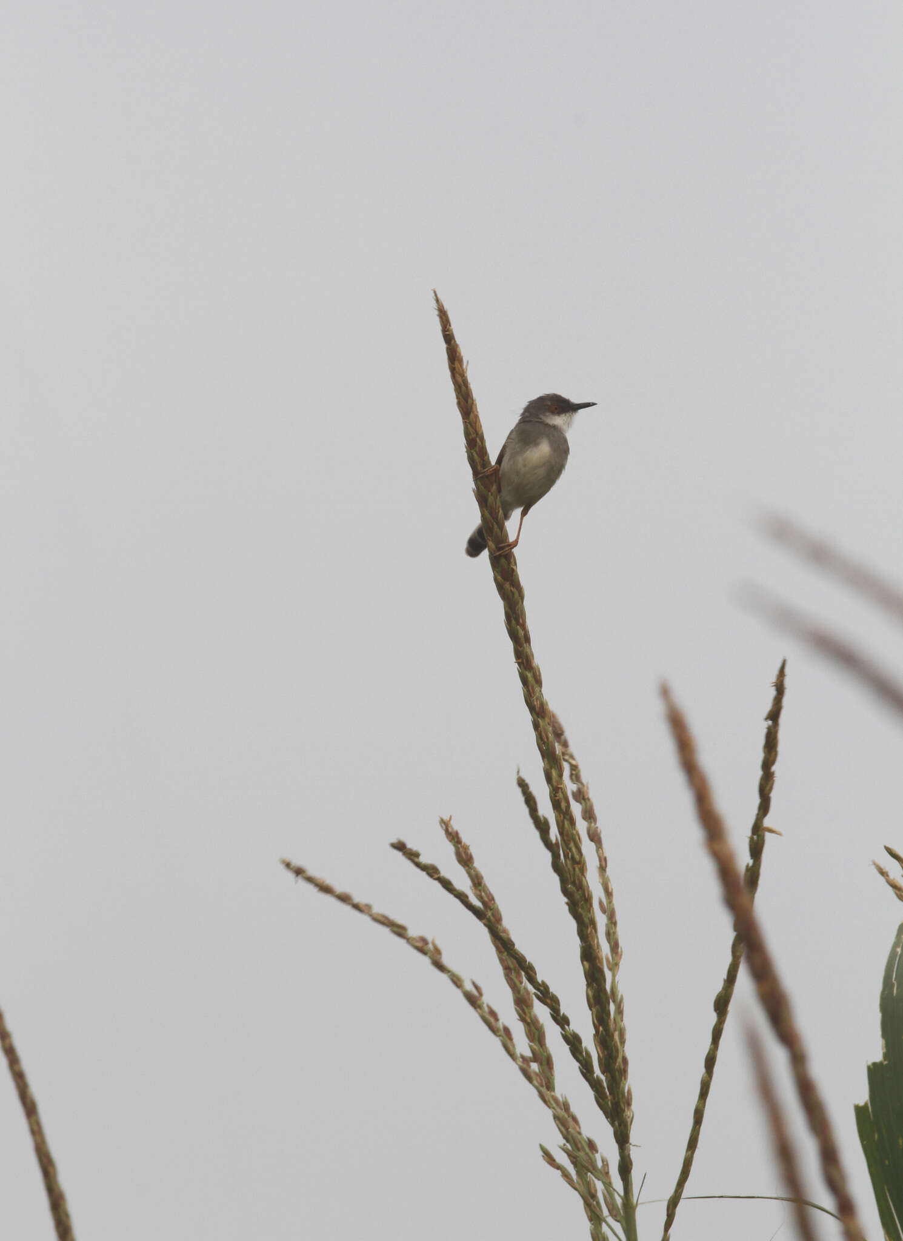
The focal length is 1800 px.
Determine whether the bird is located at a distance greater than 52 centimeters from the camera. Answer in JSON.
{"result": true}
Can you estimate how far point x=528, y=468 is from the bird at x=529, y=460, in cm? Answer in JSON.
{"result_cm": 0.4}
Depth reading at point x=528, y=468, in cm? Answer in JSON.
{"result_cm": 91.6}
